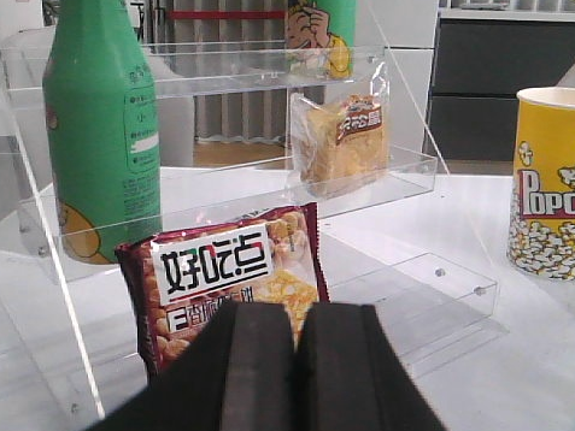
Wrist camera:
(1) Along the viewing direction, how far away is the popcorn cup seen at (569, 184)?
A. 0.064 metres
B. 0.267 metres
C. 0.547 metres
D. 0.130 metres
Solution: C
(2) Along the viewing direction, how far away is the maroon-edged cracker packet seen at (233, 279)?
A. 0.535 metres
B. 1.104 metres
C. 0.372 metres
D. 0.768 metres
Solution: C
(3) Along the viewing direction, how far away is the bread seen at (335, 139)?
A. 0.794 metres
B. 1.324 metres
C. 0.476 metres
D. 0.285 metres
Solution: C
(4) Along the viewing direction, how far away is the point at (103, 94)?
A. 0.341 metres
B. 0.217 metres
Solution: A
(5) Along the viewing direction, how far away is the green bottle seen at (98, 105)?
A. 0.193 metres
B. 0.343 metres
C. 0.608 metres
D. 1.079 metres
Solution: B
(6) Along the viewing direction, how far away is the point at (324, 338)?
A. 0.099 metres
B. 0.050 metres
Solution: A
